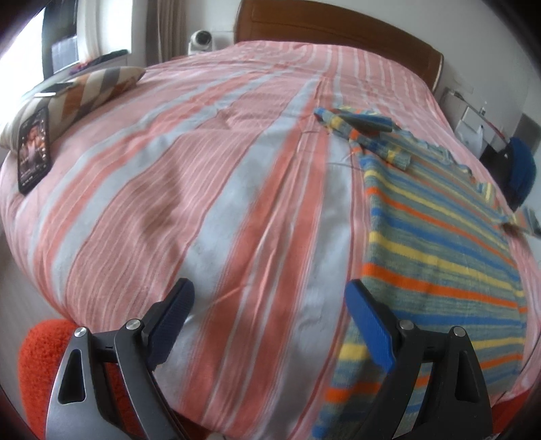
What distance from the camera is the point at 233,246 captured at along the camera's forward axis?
13.3 centimetres

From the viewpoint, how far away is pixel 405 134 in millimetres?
355

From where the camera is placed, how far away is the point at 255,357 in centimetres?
10.0

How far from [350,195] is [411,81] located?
1.581 metres

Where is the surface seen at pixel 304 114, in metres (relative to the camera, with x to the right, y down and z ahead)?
(0.058, -0.170, 0.289)

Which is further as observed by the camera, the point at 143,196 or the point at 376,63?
the point at 376,63

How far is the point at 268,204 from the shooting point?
15.8 cm

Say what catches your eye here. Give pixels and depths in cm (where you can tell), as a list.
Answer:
- sweater (436, 250): 14.6 cm
- phone (34, 149)
- rug (37, 355)
- brown wooden headboard (338, 25)
- cushion (84, 91)
- bed (189, 176): 16.7 cm

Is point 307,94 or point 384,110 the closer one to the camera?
point 307,94

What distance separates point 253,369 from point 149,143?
231 millimetres

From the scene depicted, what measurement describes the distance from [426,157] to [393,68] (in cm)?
131.1

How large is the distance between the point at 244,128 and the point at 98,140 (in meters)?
0.199

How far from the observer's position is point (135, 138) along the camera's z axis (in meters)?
0.197

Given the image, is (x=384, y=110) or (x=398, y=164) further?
(x=384, y=110)

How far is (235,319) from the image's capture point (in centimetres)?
11.0

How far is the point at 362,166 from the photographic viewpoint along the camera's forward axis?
20.9 centimetres

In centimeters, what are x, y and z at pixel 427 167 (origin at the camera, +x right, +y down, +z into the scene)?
(26.7, -9.4, 26.4)

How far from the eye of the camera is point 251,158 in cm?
19.1
